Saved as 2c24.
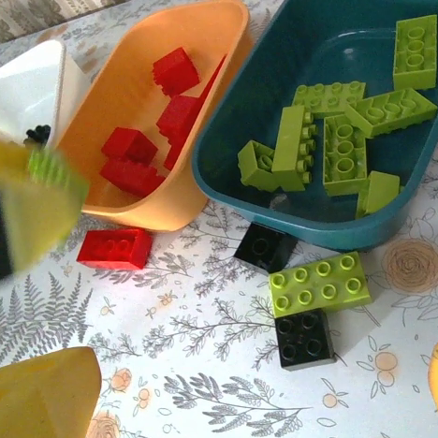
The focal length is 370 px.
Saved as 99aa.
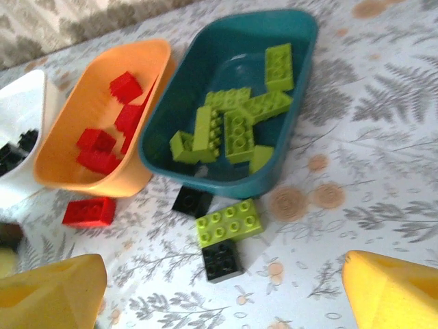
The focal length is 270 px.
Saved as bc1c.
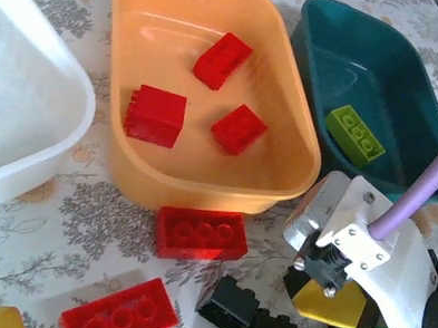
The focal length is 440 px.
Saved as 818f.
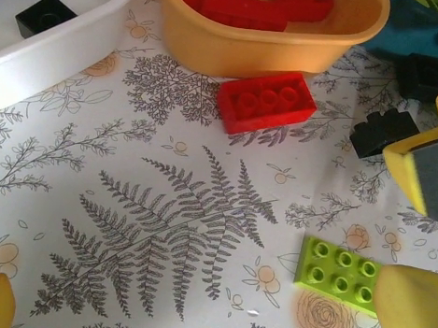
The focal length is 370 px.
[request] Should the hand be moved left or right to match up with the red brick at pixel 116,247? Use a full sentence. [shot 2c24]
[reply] In the photo, the red brick at pixel 116,247 is found to the left of the gripper.
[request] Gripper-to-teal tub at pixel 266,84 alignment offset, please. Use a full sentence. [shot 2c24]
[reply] The lateral and vertical move bringing the gripper in line with the teal tub at pixel 266,84 is 0.7 centimetres to the right and 4.8 centimetres up.
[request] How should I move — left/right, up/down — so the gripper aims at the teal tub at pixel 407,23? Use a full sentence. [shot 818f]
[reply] In the plane perpendicular to the gripper's axis, the tool must move to align with the teal tub at pixel 407,23 by 16.3 centimetres to the right and 4.2 centimetres up.
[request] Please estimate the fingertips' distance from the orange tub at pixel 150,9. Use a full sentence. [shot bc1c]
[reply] The distance separating the orange tub at pixel 150,9 from the fingertips is 39.3 centimetres.
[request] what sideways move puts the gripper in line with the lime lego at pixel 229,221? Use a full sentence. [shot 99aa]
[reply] The arm's lateral step to align the jaws with the lime lego at pixel 229,221 is 0.9 centimetres to the right.
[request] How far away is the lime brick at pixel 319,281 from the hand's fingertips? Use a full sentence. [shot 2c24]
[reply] From the fingertips, the distance to the lime brick at pixel 319,281 comes to 15.4 centimetres.
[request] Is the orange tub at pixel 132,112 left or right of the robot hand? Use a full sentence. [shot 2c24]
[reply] Measured against the claw, the orange tub at pixel 132,112 lies left.
